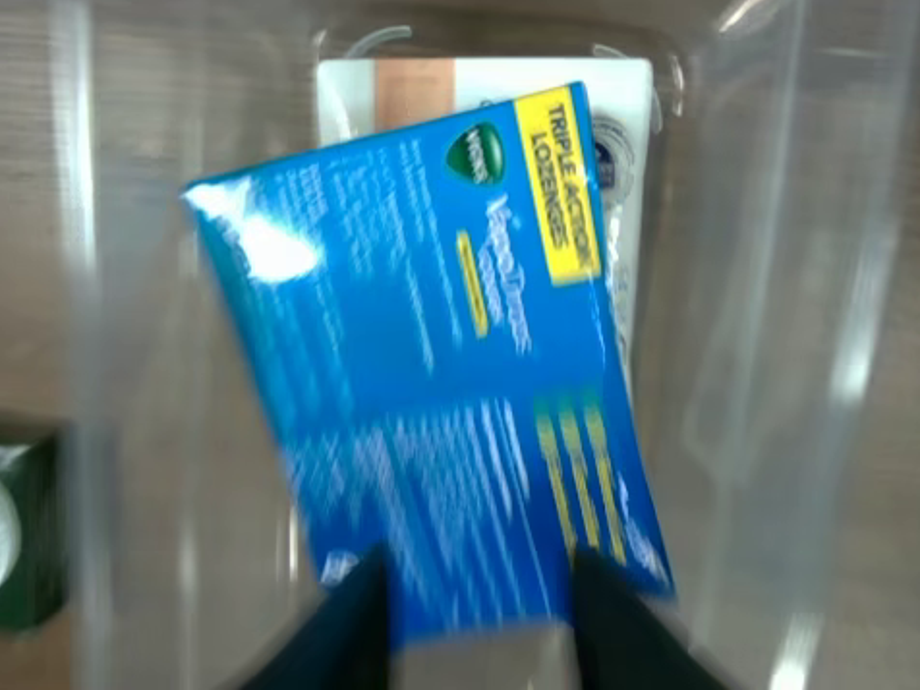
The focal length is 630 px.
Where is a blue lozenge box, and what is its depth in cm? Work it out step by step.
Position in the image: (406, 244)
Endpoints: (381, 135), (507, 623)
Apparent size = √((507 - 381)² + (623 - 135)²) = 504 px
Actual size ≈ 9.4 cm
Depth = focal length · actual size / apparent size = 630 · 9.4 / 504 = 11.8 cm
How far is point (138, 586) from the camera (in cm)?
22.0
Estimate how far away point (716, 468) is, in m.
0.213
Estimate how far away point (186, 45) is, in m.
0.189
